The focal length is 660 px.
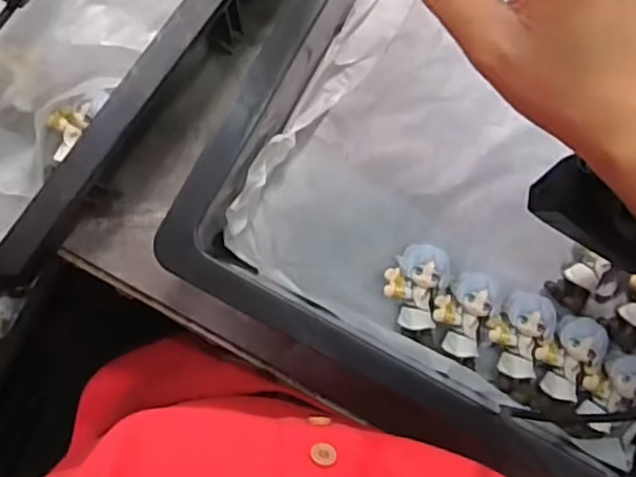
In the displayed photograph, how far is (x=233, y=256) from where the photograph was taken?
390 mm

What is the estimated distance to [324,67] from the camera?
1.334 feet

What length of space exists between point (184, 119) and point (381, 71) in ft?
0.420

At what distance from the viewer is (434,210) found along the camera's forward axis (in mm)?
415

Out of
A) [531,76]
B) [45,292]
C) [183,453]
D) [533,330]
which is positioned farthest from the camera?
[45,292]

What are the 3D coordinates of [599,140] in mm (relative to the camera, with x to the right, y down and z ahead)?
(110, -39, 261)

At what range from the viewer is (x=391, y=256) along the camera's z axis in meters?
0.409

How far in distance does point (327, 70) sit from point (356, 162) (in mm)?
59

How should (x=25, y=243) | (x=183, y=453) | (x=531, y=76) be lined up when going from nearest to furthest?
1. (x=531, y=76)
2. (x=183, y=453)
3. (x=25, y=243)

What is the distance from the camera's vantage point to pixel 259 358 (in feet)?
1.370

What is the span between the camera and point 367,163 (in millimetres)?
416

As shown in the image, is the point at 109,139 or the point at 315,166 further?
the point at 315,166

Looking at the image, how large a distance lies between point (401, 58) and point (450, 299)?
0.155 m

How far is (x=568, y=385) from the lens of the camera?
0.387m

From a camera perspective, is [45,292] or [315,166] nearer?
[315,166]

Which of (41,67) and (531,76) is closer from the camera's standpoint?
(531,76)

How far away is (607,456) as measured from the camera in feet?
1.241

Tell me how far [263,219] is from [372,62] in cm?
12.1

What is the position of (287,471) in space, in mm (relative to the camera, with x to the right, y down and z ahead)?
(-13, 99, 282)

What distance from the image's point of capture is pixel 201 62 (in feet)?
1.360

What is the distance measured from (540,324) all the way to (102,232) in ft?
0.897

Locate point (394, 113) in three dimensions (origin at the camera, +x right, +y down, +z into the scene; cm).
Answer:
(4.8, -7.9, 42.0)

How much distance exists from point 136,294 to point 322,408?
0.138 meters
